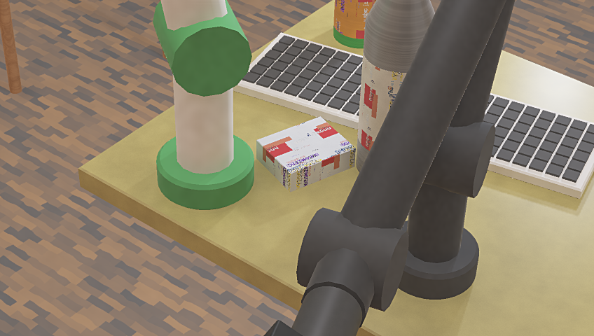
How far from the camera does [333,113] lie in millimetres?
1405

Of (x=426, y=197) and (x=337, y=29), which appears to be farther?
(x=337, y=29)

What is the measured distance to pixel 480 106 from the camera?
110.2 cm

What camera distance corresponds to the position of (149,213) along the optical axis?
4.242ft

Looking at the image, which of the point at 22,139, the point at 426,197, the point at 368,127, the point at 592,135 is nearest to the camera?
the point at 426,197

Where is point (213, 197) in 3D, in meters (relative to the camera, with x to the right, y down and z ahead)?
(-0.088, 0.031, 1.271)

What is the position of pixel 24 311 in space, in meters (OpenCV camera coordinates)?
(-0.512, 0.271, 2.262)

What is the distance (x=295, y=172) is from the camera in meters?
1.297

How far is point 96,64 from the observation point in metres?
2.920

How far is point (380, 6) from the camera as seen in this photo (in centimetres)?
121.4

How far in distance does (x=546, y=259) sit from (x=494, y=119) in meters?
0.222

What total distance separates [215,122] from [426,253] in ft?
0.840

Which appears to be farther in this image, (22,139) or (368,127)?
(22,139)

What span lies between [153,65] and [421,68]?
1.926 meters

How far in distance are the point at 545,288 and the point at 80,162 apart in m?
1.595

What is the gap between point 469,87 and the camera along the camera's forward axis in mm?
1093

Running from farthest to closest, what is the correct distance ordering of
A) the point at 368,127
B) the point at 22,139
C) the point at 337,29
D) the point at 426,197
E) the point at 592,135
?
the point at 22,139
the point at 337,29
the point at 592,135
the point at 368,127
the point at 426,197

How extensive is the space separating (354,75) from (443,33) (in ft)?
1.323

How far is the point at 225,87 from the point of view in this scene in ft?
3.935

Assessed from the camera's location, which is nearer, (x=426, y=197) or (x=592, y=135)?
(x=426, y=197)

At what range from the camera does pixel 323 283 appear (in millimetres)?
967

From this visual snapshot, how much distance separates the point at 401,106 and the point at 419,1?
0.191 meters

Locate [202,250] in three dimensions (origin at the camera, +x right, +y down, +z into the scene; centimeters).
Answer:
(-10.0, 8.7, 126.5)
